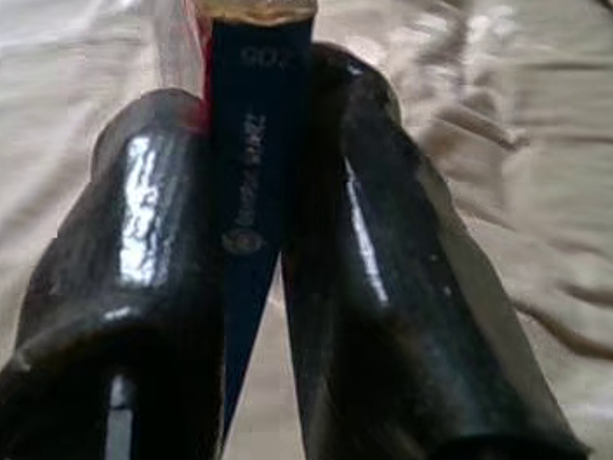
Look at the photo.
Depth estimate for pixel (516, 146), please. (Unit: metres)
Approximately 0.535 m.
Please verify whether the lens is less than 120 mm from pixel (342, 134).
Yes.
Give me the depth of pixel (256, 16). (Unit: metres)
0.065 m from the camera.
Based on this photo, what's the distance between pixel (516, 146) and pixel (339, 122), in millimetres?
Approximately 488 mm.
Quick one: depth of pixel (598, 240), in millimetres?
Maybe 481 mm.
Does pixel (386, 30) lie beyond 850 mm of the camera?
No.
